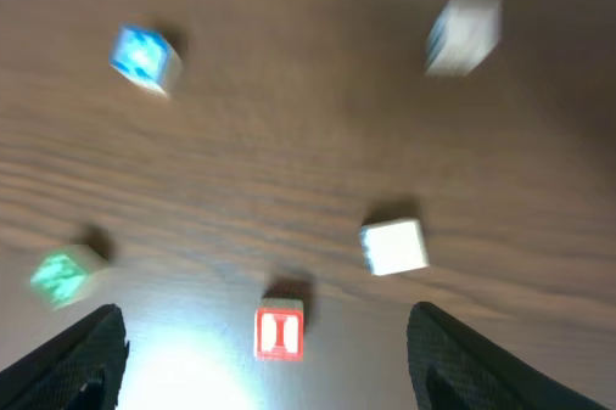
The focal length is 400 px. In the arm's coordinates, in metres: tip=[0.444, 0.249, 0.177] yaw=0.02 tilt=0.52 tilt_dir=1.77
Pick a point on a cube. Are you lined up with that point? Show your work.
Cube: at (144, 57)
Spot straight below the gripper: (288, 261)
Error right in the picture ≈ -0.094 m
Error up in the picture ≈ 0.138 m
Picture right, in the arm's axes = (cos(yaw), sin(yaw)) = (cos(0.02), sin(0.02)) = (1.000, 0.020)
Picture up, in the arm's axes = (-sin(yaw), cos(yaw)) = (-0.020, 1.000)
Move = error right * picture right + error up * picture up = -0.094 * (1.000, 0.020) + 0.138 * (-0.020, 1.000) = (-0.097, 0.136) m
New position = tip + move = (0.444, 0.249) + (-0.097, 0.136) = (0.347, 0.385) m
Distance to move = sqrt((-0.097)^2 + 0.136^2) = 0.167 m
Lined up (within 0.02 m)? 0.167 >= 0.02, so no
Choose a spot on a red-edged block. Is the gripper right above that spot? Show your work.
Red-edged block: at (279, 313)
Spot straight below the gripper: (288, 261)
Error right in the picture ≈ -0.005 m
Error up in the picture ≈ -0.029 m
Picture right, in the arm's axes = (cos(yaw), sin(yaw)) = (cos(0.02), sin(0.02)) = (1.000, 0.020)
Picture up, in the arm's axes = (-sin(yaw), cos(yaw)) = (-0.020, 1.000)
Move = error right * picture right + error up * picture up = -0.005 * (1.000, 0.020) + (-0.029) * (-0.020, 1.000) = (-0.004, -0.029) m
New position = tip + move = (0.444, 0.249) + (-0.004, -0.029) = (0.440, 0.220) m
Distance to move = sqrt((-0.004)^2 + (-0.029)^2) = 0.029 m
Lined up (within 0.02 m)? 0.029 >= 0.02, so no
